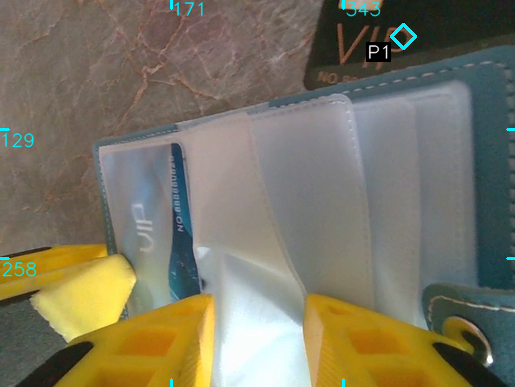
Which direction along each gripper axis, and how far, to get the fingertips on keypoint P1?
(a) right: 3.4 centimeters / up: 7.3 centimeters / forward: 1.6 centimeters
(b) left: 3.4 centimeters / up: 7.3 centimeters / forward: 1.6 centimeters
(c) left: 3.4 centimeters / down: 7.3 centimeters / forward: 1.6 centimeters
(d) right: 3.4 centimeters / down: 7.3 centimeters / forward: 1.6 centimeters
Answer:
a
